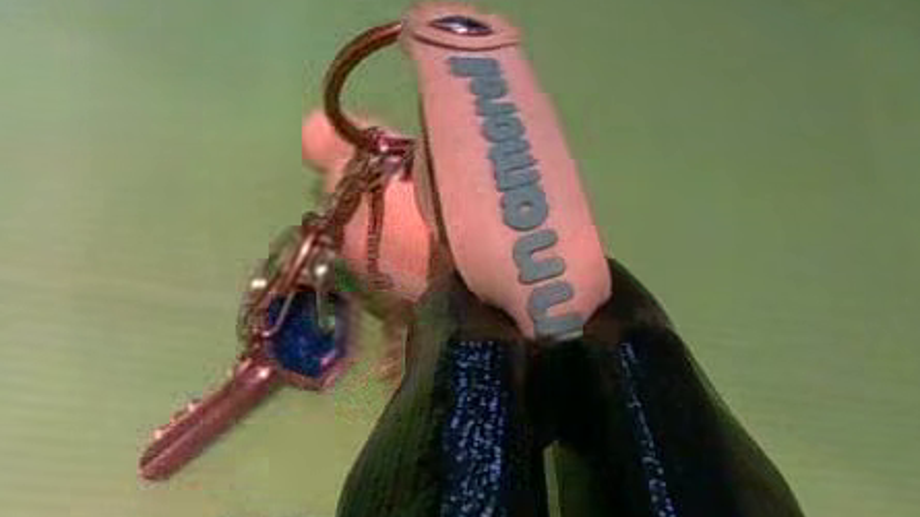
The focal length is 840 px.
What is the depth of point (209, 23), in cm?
21.5
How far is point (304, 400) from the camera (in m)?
0.156
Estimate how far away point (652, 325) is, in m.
0.078
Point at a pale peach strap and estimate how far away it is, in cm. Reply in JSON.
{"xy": [515, 216], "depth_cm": 8.9}
